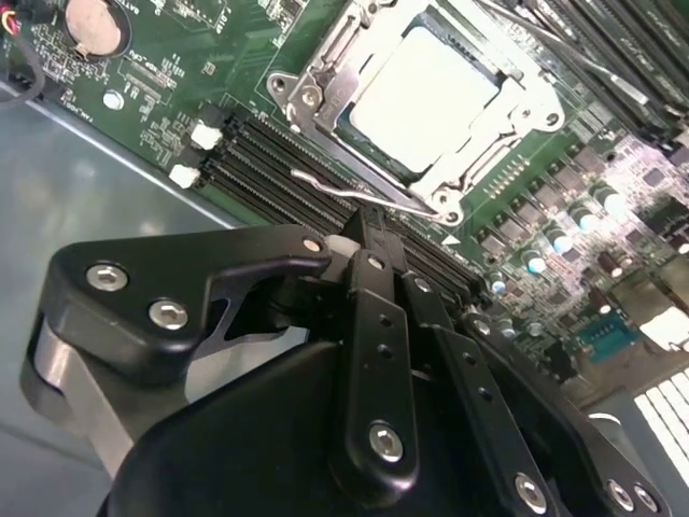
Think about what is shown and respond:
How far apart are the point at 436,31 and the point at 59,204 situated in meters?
0.17

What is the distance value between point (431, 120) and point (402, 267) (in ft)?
0.22

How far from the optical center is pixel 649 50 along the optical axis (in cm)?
15.2

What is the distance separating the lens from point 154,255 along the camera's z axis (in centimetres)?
8.0

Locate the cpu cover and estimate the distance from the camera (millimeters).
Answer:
(507, 136), 169 millimeters

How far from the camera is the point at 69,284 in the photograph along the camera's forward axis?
2.58 inches

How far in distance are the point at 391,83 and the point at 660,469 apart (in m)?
0.19

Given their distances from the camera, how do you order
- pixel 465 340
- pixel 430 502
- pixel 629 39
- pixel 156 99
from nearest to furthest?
pixel 430 502
pixel 465 340
pixel 629 39
pixel 156 99

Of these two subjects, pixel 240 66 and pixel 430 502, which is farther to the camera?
pixel 240 66

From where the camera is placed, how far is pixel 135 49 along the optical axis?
164 millimetres

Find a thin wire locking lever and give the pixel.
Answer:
[349,193]

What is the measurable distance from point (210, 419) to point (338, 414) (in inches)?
0.76

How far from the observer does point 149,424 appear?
6.3 cm

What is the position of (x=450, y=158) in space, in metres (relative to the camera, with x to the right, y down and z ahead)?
(0.044, -0.040, 0.173)

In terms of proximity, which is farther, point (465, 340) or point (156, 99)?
point (156, 99)

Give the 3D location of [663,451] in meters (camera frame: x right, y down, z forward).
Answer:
(0.136, 0.083, 0.179)

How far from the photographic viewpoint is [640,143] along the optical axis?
0.566 ft

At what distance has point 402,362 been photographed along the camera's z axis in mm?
82

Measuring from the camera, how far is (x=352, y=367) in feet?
0.25
